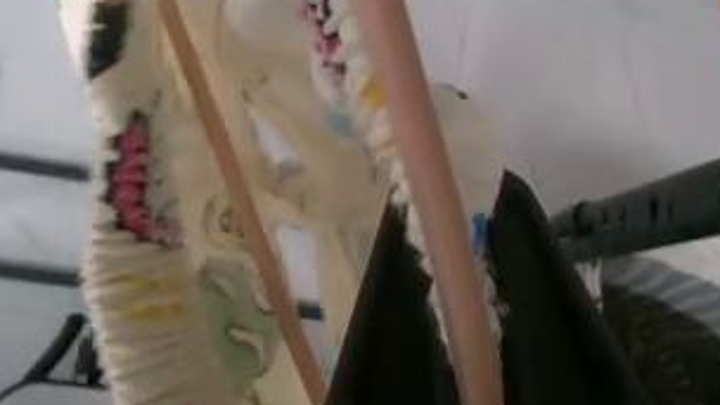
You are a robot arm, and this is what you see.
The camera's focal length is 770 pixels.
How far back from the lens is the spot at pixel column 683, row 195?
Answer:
Roughly 455 millimeters
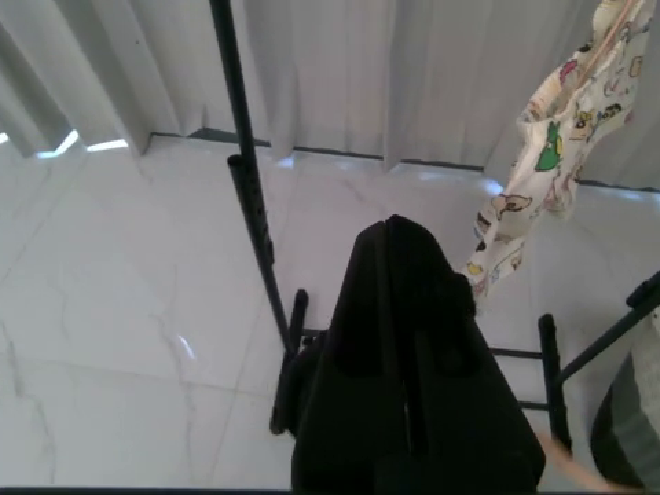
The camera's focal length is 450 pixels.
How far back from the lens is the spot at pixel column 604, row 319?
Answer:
Roughly 1295 millimeters
